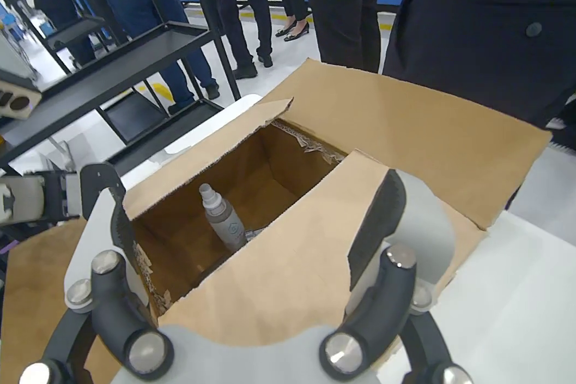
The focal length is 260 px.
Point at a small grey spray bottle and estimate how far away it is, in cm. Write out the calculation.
Position in the image: (223, 217)
Opposite edges: (210, 223), (233, 209)
Size in the image = sqrt((233 - 210)**2 + (223 - 209)**2) = 27 px
True size ~ 3.4 cm
Depth = focal length * true size / size in the image = 260 * 3.4 / 27 = 32.7 cm
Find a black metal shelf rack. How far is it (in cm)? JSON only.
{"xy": [101, 82], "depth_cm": 68.5}
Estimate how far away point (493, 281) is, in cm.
29.1
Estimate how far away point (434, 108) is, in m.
0.260
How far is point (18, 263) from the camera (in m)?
0.263
